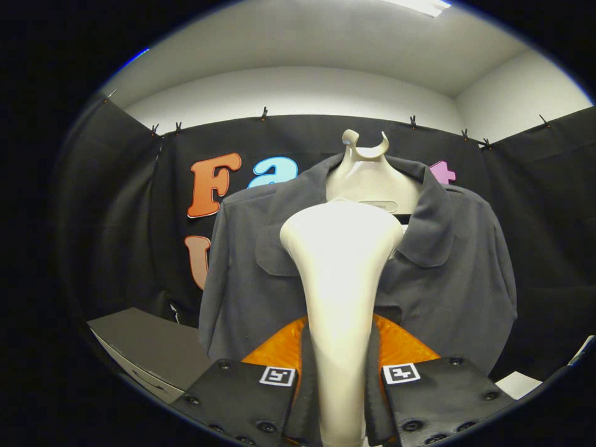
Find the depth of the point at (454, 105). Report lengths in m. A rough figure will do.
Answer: 1.31
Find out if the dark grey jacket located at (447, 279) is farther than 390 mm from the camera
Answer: no
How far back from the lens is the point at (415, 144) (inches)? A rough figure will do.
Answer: 35
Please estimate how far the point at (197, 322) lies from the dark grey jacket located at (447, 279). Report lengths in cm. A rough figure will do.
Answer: 126
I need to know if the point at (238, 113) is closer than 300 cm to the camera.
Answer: yes
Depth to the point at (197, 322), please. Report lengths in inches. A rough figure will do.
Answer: 38
